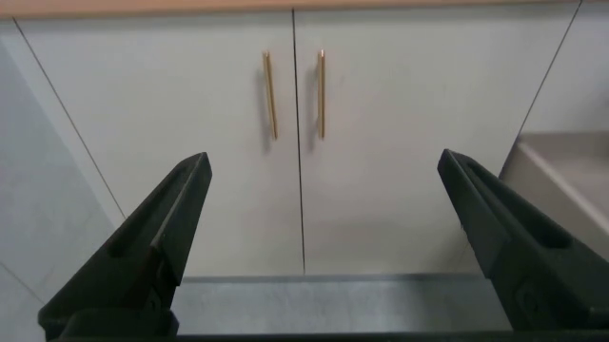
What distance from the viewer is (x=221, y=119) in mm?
539

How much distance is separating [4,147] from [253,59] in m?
0.403

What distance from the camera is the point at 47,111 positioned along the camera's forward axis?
531mm

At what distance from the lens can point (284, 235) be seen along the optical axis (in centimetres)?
73.4

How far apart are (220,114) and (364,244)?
1.518 feet

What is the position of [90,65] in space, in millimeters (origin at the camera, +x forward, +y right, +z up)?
(479, -333, 179)

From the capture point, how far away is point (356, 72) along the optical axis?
486 millimetres

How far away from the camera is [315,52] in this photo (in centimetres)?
46.7

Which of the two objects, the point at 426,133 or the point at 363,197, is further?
the point at 363,197

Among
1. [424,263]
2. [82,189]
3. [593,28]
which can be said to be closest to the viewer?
[593,28]

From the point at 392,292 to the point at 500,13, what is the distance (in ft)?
2.445

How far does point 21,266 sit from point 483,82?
2.636 feet

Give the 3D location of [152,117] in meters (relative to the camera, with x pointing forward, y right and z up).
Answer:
(0.535, -0.261, 0.106)

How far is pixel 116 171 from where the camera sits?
0.611m

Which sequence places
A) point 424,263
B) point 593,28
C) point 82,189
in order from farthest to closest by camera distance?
point 424,263
point 82,189
point 593,28

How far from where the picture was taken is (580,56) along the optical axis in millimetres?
472

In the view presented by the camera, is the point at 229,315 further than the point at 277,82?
Yes

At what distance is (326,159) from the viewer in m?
0.595

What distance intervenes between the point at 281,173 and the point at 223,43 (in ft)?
0.858

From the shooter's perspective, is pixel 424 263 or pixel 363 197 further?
pixel 424 263

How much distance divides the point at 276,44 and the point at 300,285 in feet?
2.324

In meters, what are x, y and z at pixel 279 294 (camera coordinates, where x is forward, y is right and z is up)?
(0.913, -0.067, -0.348)

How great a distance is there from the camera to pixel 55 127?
1.809 feet
